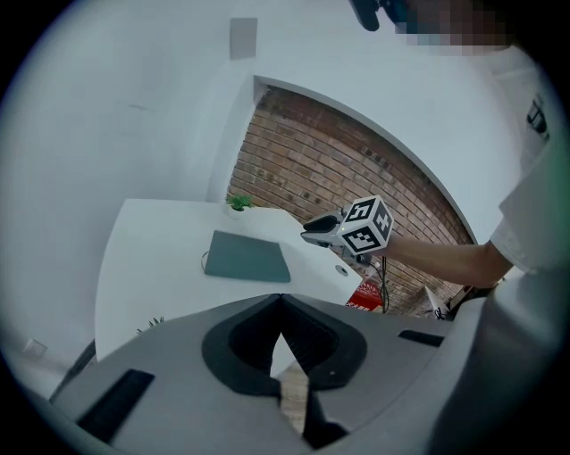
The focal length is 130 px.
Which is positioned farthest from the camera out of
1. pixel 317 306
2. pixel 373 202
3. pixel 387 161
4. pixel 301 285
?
pixel 387 161

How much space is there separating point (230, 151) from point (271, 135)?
264 millimetres

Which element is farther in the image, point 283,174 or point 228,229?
point 283,174

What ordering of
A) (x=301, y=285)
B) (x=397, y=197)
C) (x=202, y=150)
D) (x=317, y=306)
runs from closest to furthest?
(x=317, y=306)
(x=301, y=285)
(x=202, y=150)
(x=397, y=197)

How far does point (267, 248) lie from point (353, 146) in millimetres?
753

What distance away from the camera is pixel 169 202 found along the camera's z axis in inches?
15.90

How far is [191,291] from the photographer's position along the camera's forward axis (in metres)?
0.22

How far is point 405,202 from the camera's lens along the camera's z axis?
0.74 meters

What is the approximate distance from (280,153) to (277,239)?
0.54 meters

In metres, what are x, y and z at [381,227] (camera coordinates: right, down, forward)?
(0.155, -0.001, 0.189)

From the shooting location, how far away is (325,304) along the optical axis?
3.18 inches

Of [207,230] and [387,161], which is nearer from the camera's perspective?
[207,230]

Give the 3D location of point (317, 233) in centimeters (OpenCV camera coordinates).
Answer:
(7.4, 1.3, 30.1)

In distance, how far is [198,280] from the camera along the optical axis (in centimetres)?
24.6

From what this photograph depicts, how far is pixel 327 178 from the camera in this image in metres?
0.77

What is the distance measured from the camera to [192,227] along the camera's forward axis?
14.50 inches

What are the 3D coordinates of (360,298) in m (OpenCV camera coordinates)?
(0.546, 0.515, 0.838)

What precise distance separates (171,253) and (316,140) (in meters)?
0.85

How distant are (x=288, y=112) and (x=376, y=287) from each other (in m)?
1.45

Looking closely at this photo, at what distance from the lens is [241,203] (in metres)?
0.49

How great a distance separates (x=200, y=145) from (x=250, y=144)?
29.8 centimetres

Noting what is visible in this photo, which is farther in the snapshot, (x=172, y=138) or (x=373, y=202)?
(x=172, y=138)

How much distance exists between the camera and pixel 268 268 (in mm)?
357
